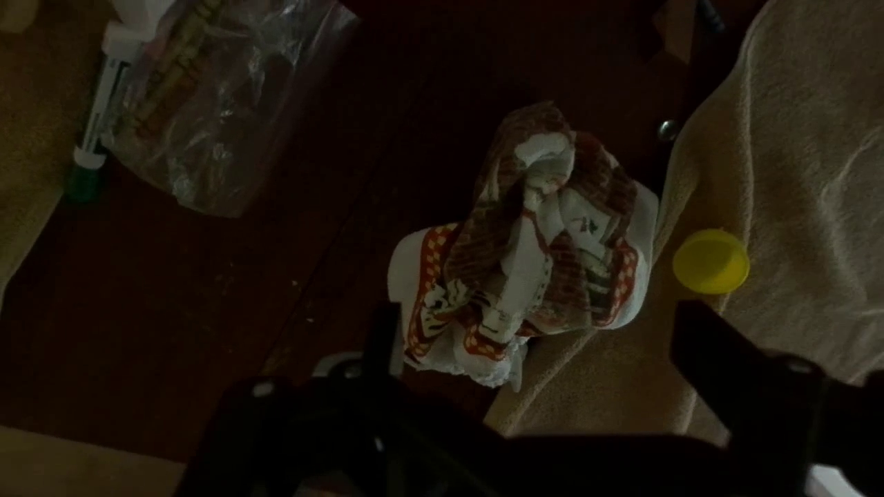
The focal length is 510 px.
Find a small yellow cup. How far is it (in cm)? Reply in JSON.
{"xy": [710, 263], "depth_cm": 45.3}
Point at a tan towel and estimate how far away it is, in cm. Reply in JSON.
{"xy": [814, 228], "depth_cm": 48.8}
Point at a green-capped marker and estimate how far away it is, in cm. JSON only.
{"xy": [98, 114], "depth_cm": 31.2}
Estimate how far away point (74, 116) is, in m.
0.318
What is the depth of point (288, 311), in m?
0.431
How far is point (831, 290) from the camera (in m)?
0.546
